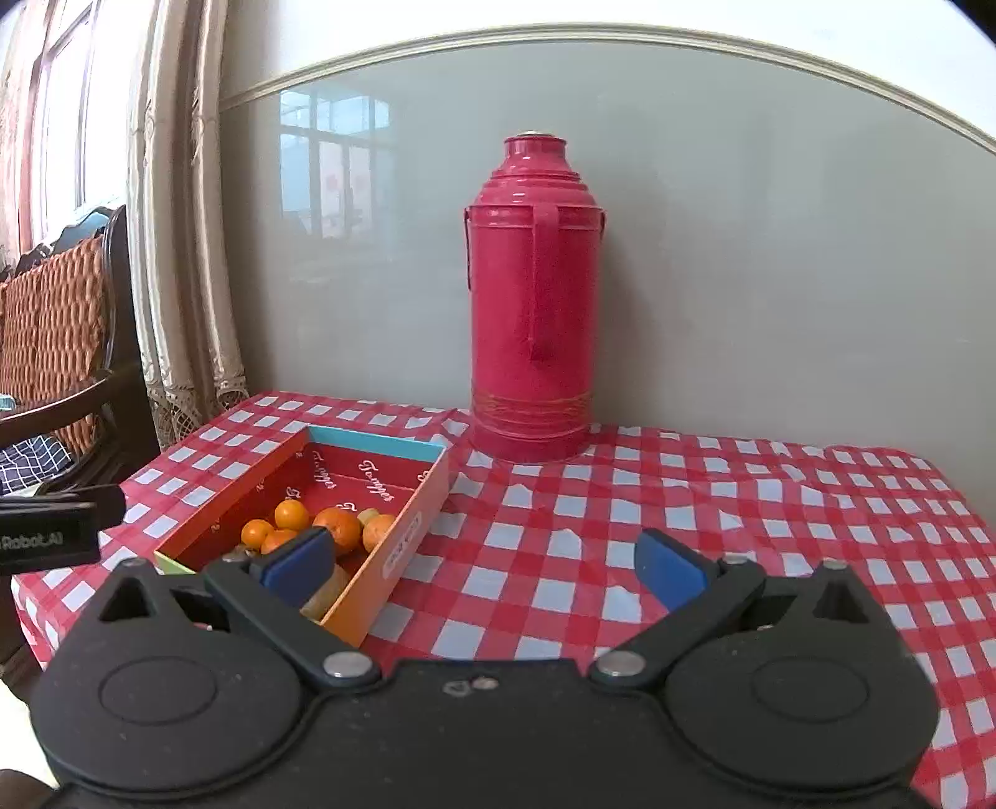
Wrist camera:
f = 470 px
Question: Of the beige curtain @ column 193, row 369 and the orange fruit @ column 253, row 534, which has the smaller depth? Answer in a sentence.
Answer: Comparing the beige curtain @ column 193, row 369 and the orange fruit @ column 253, row 534, the smaller distance from the camera belongs to the orange fruit.

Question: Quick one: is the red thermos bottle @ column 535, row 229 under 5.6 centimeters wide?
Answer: No

